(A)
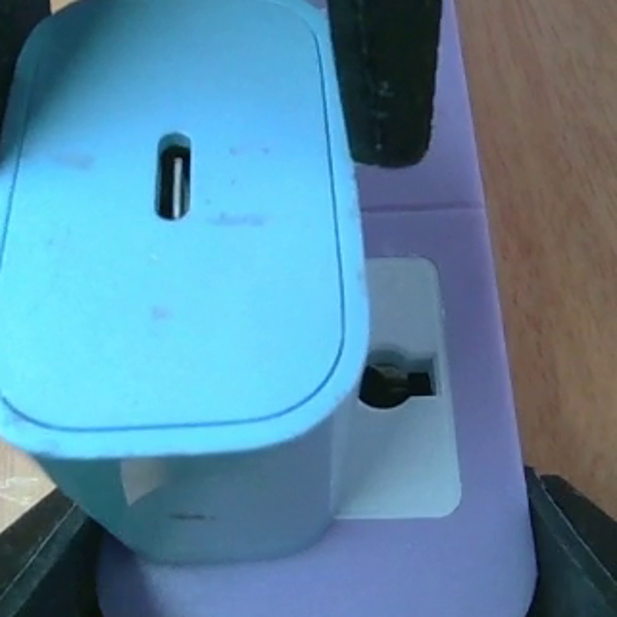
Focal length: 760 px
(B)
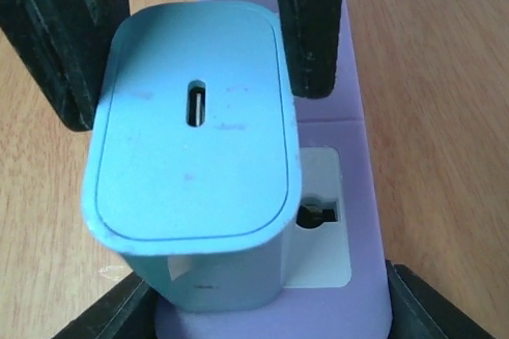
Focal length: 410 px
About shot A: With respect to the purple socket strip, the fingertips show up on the left side of the frame.
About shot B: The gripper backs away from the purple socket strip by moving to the left.
